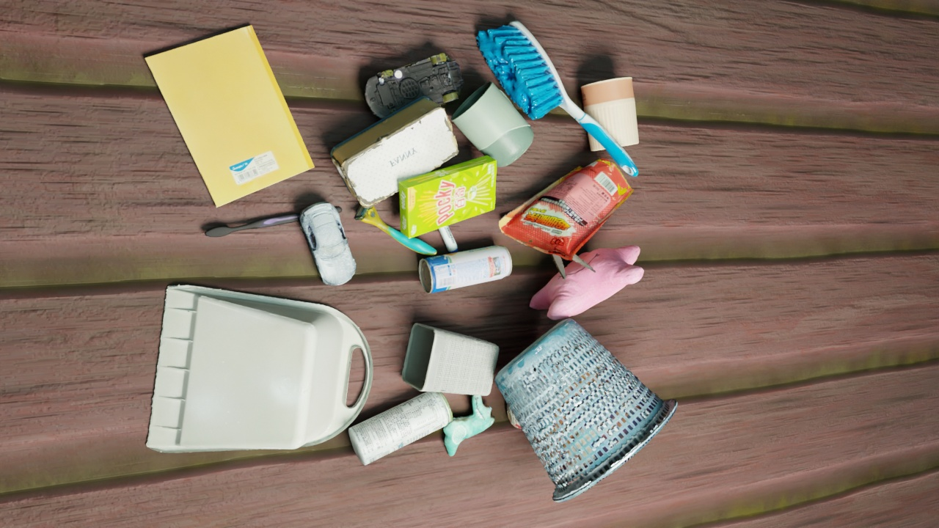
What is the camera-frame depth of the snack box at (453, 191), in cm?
98.0
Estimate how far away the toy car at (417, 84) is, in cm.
98.0
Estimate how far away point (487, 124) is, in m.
0.980
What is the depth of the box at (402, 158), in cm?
94.8
